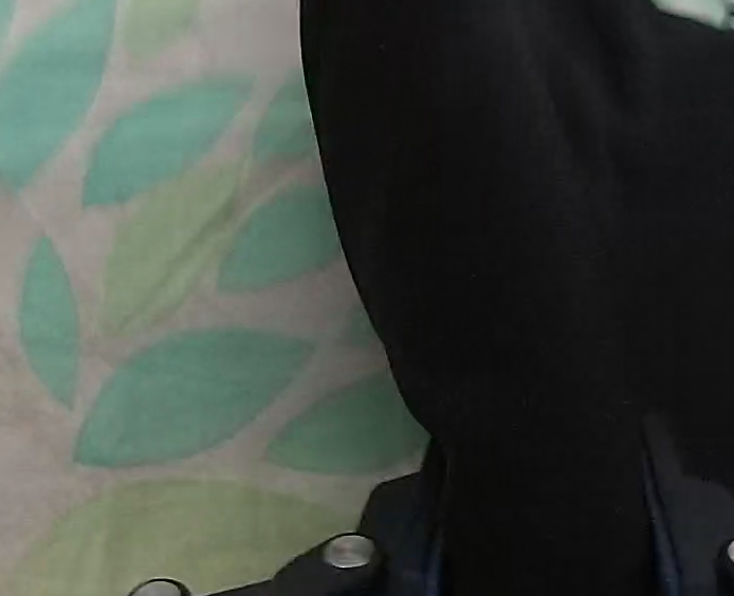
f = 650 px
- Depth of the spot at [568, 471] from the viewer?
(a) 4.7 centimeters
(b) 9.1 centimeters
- b
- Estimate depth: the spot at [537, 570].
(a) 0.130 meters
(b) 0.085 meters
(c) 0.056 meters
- b
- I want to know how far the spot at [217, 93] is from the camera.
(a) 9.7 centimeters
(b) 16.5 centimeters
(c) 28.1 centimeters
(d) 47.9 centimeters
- b
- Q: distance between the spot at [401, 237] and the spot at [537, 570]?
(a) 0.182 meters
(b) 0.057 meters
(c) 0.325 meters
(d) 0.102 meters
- b
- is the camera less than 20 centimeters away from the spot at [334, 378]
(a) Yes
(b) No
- a
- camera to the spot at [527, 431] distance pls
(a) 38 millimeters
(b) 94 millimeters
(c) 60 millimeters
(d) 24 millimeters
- b
